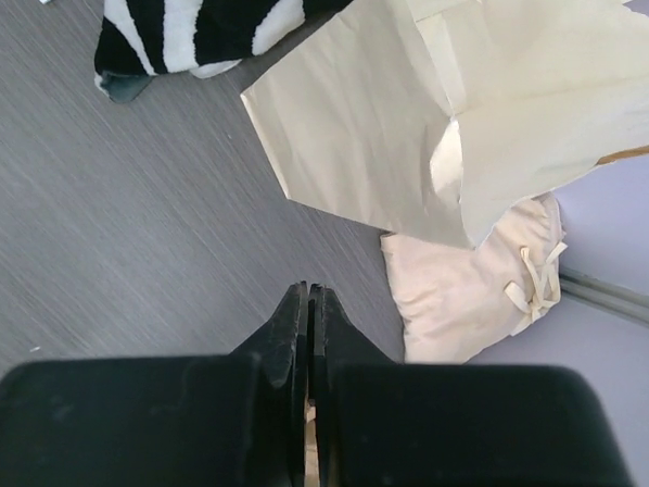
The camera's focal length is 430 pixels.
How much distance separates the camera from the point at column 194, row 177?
It's about 42.9 cm away.
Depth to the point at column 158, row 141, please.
The point at column 158, row 141 sits about 40.9 cm away.
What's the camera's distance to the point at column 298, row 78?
Looks like 28.7 cm.
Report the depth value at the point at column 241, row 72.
The point at column 241, row 72 sits about 42.2 cm away.
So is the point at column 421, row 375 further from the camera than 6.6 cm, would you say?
no
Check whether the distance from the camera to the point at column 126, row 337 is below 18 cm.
no
